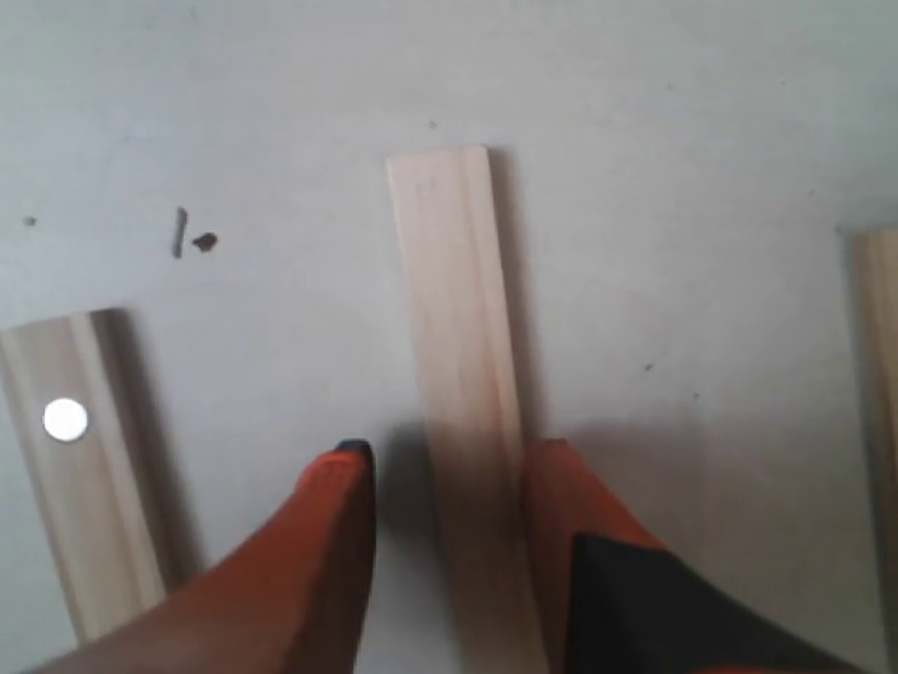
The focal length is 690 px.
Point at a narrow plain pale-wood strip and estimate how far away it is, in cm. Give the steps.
Location: (452, 323)
Edge pixels: (426, 420), (519, 407)
Span in pixels = √((519 − 426)² + (420 − 407)²) = 94 px
Physical span ≈ 1.7 cm
Depth = focal length × physical span / span in pixels = 690 × 1.7 / 94 = 12.5 cm
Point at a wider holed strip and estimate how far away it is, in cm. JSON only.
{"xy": [79, 464], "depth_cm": 12.3}
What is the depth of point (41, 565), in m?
0.126
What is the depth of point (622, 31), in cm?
12.3
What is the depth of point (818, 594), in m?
0.137
